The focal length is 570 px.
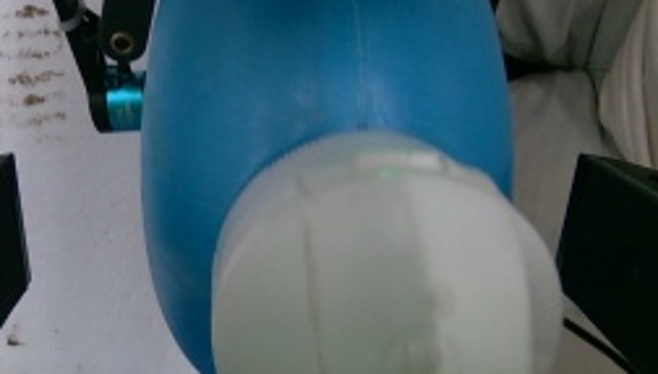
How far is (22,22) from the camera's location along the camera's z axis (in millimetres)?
264

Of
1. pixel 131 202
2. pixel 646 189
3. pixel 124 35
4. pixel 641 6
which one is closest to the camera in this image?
pixel 646 189

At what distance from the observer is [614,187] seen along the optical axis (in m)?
0.09

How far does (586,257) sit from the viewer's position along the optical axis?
0.10 meters

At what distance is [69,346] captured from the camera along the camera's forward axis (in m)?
0.30

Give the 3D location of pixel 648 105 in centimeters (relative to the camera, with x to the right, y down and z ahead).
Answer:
(22.1, -5.8, 43.3)

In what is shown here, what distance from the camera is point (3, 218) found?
84 millimetres

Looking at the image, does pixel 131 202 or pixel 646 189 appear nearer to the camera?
pixel 646 189

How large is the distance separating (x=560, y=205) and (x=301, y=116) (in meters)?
0.42

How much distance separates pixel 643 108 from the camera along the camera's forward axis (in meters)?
0.43

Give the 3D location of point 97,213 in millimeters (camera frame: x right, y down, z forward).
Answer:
(-124, 14, 289)

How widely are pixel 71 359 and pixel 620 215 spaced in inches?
11.56

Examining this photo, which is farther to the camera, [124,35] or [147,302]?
[147,302]

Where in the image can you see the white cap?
[387,302]

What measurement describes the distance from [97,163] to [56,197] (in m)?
0.03

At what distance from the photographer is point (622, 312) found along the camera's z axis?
0.09 m

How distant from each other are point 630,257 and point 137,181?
0.811 feet

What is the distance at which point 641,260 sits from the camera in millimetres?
90
